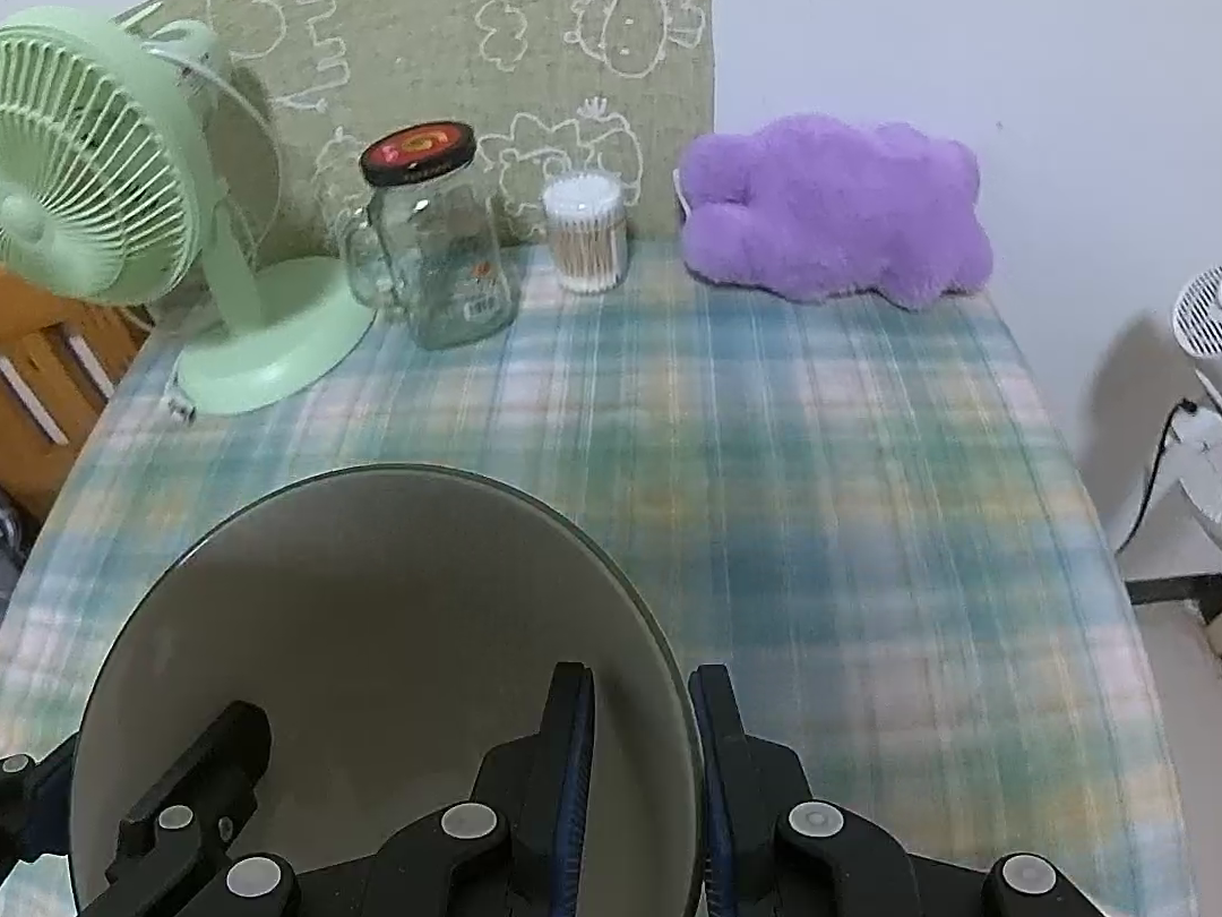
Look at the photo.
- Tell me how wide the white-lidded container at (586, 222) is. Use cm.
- It's about 5.5 centimeters across.
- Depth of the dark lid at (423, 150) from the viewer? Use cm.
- Somewhere near 35.4 centimeters.
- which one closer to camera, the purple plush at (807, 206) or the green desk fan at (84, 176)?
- I'd say the green desk fan.
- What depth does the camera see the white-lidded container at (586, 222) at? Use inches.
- I'd say 17.0 inches.
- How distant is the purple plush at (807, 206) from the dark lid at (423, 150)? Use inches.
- approx 9.6 inches
